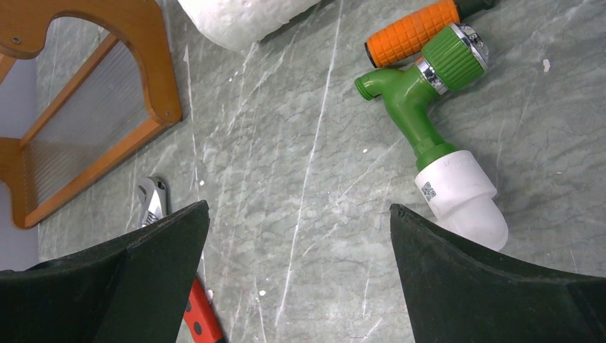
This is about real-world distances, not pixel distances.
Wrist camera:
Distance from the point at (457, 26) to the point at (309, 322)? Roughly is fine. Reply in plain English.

The distance separating the point at (309, 322) and the point at (457, 26) is roughly 257 mm.

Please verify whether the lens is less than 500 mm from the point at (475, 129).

Yes

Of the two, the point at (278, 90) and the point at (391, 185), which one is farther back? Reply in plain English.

Of the point at (278, 90) and the point at (391, 185), the one sitting further away is the point at (278, 90).

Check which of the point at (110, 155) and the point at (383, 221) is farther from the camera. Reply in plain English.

In terms of distance to the camera, between the point at (110, 155) and the point at (383, 221) the larger belongs to the point at (110, 155).

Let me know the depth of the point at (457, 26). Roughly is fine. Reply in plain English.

The distance between the lens and the point at (457, 26) is 187 mm.

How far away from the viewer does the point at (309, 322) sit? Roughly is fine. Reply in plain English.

The distance between the lens and the point at (309, 322) is 276 mm.

